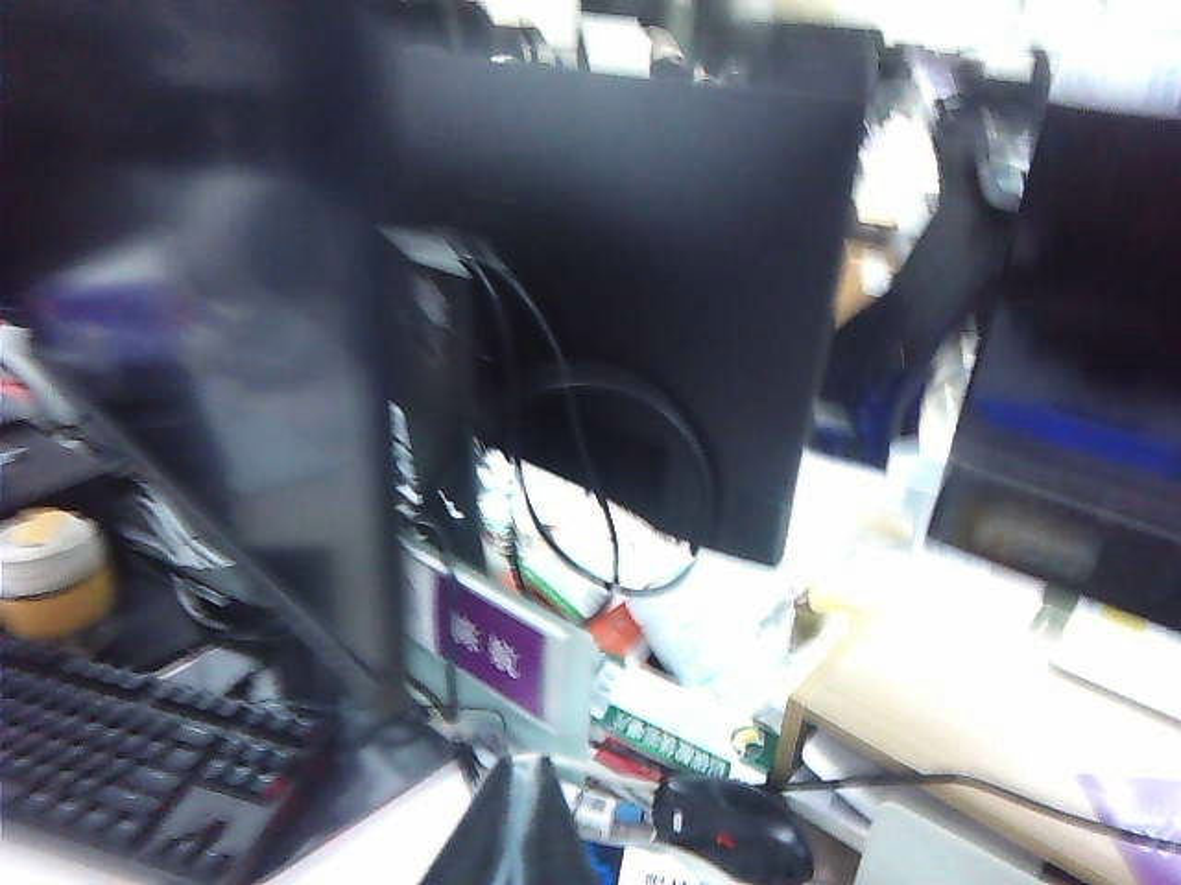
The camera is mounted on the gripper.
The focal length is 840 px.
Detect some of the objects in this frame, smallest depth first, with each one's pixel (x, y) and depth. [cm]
1. black monitor: [190, 244], 38.4 cm
2. black cable: [1128, 836], 47.5 cm
3. black monitor: [1063, 469], 51.0 cm
4. black monitor: [681, 244], 53.9 cm
5. black keyboard: [174, 782], 58.0 cm
6. purple sign: [504, 653], 61.4 cm
7. black cable: [447, 707], 66.4 cm
8. black cable: [465, 756], 66.8 cm
9. yellow jar: [56, 578], 68.2 cm
10. black cable: [196, 598], 79.6 cm

